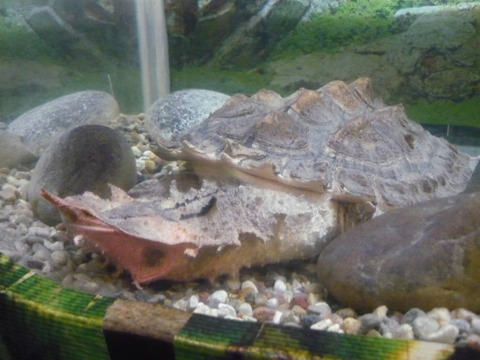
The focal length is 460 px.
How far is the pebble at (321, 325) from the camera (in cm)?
41.4
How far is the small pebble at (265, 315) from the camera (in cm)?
49.3
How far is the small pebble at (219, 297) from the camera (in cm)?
52.1
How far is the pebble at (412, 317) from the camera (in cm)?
41.2
